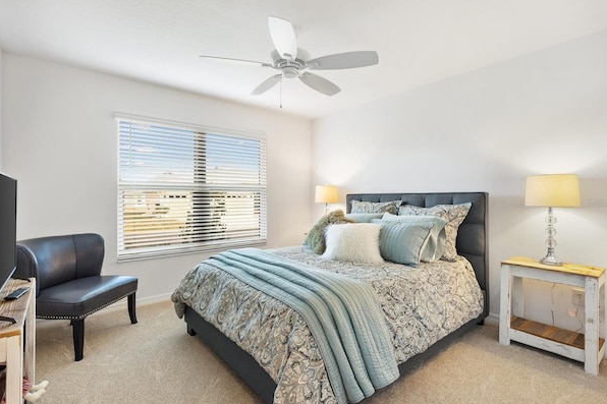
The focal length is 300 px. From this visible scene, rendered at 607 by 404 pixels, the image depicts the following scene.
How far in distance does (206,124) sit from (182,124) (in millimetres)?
307

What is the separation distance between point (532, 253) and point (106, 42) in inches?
163

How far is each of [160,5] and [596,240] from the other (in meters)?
3.72

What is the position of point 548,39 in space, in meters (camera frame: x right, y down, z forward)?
(2.02, -1.35, 2.50)

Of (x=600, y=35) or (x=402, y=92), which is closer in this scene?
(x=600, y=35)

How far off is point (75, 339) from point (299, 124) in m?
3.89

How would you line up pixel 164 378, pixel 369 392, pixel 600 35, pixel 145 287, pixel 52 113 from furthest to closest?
pixel 145 287 → pixel 52 113 → pixel 600 35 → pixel 164 378 → pixel 369 392

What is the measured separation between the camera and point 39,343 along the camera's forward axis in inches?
96.8

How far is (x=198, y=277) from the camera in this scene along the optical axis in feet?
8.28

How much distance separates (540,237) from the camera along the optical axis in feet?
8.77

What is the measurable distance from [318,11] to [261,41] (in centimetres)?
59

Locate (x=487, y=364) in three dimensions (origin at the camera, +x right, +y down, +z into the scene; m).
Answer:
(1.34, 1.19, 2.20)

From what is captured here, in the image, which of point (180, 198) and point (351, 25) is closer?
point (351, 25)

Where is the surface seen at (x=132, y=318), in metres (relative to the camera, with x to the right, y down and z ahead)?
(-1.66, 1.13, 2.86)

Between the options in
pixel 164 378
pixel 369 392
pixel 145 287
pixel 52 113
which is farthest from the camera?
pixel 145 287

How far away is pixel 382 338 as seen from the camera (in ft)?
5.61

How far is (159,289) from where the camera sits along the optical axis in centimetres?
355

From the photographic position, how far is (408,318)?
1.96 m

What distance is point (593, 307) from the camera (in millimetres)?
2087

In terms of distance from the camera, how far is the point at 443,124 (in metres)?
3.34

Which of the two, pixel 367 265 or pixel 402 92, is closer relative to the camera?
pixel 367 265

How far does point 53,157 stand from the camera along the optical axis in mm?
2912

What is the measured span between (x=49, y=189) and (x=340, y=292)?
119 inches
